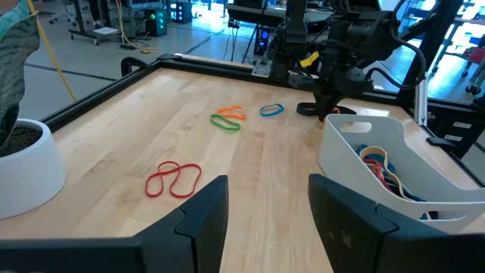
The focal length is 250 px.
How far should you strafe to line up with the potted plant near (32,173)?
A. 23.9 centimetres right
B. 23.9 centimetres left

B

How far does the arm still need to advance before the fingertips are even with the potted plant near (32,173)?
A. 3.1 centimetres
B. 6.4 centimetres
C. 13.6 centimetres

C

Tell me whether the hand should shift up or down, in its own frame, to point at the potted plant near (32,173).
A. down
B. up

A

